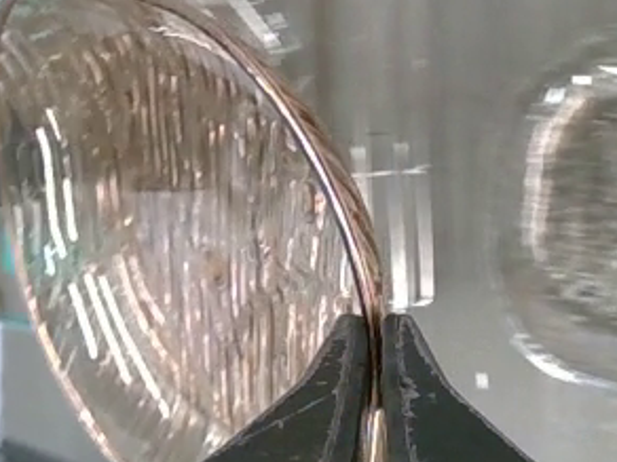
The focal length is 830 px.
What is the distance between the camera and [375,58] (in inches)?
17.23

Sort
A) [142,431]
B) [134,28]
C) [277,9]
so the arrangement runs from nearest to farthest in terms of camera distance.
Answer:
[134,28]
[142,431]
[277,9]

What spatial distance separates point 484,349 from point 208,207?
0.781 ft

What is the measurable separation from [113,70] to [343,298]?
80 millimetres

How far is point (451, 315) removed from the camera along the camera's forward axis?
1.329ft

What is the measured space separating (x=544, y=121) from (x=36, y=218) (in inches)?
8.78

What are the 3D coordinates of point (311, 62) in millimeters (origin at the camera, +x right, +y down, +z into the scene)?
(3, -96, 474)

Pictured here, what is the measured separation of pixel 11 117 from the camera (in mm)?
219

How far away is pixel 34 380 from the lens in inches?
29.81

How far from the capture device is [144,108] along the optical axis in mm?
192

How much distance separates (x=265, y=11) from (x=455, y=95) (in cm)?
15.5

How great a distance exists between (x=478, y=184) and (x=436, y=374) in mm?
291

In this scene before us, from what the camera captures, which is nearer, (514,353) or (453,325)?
(514,353)

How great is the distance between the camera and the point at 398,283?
42.8cm

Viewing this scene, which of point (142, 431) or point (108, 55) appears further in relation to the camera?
point (142, 431)

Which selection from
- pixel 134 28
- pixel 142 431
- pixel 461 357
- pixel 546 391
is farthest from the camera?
pixel 461 357

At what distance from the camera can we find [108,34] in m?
0.188

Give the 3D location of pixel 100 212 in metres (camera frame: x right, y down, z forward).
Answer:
(-0.053, -0.005, 0.221)

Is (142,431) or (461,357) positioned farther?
(461,357)

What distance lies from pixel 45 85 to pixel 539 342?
248 mm

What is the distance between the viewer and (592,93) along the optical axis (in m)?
0.338

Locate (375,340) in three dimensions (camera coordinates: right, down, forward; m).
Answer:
(0.011, 0.017, 0.129)

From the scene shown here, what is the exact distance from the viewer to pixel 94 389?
9.16 inches
